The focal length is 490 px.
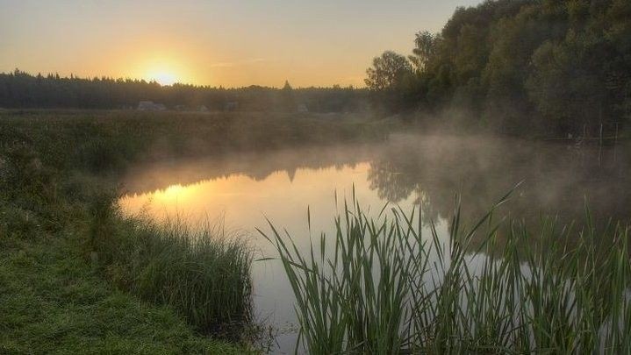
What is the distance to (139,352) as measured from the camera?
557 cm

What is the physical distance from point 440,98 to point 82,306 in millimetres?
50995

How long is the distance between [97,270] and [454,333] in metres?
5.94

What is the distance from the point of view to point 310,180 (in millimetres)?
23359

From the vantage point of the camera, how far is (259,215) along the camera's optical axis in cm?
1509

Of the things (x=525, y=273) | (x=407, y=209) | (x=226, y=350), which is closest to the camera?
(x=226, y=350)

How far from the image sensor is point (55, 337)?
5828 millimetres

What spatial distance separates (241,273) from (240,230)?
16.6 ft

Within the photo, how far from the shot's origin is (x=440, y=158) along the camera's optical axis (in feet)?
105

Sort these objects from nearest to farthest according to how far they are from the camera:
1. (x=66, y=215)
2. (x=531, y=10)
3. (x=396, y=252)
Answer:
(x=396, y=252) < (x=66, y=215) < (x=531, y=10)

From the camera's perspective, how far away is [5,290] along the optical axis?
6.91 meters

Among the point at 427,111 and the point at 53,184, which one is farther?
the point at 427,111

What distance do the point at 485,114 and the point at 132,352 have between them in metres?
42.1

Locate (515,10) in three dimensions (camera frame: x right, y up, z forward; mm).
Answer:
(19274, 16062, 47125)

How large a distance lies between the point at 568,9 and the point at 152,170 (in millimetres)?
28105

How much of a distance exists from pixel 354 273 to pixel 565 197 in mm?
15481

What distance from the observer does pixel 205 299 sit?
7398 millimetres

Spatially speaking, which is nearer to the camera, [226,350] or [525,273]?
[226,350]

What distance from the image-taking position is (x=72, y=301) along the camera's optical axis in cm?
686

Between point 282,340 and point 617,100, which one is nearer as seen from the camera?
point 282,340

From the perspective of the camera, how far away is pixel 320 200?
1769 centimetres

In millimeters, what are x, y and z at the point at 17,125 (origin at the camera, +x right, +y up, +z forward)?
(-12922, 2249, 21250)

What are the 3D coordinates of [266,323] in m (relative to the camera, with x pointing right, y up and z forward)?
(-0.74, -2.21, 7.41)
